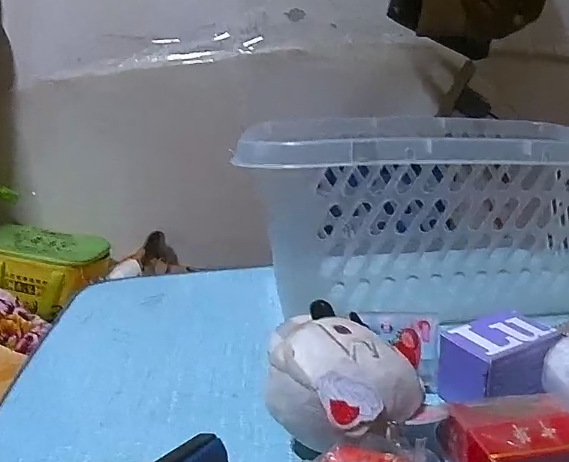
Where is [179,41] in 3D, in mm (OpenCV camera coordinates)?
(-227, -388, 1094)

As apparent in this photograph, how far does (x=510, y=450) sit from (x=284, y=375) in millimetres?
96

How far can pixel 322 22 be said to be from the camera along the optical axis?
107.9cm

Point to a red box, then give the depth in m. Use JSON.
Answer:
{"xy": [517, 448], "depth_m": 0.194}

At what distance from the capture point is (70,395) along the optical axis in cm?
31.6

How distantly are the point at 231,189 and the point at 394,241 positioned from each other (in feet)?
2.757

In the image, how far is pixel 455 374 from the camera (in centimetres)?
26.6

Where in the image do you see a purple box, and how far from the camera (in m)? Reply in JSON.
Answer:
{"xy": [495, 354], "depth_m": 0.248}

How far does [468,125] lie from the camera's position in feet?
1.628

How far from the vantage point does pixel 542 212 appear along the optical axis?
0.341 m

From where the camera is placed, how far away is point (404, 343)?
11.39 inches

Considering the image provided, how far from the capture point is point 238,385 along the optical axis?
31.3 cm

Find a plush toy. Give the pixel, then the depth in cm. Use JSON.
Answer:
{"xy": [341, 380], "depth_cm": 21.4}

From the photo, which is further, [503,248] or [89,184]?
[89,184]

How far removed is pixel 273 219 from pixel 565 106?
0.994m

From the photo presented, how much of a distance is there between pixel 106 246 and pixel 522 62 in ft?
3.102

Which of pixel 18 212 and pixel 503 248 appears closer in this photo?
pixel 503 248

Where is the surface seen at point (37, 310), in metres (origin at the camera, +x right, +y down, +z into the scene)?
(-0.505, 0.139, 1.046)

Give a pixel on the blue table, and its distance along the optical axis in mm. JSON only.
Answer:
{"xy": [146, 365], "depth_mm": 346}

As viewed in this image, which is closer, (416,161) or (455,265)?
(416,161)

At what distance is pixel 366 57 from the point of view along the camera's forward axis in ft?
3.585

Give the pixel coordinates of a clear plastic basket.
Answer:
(438, 215)
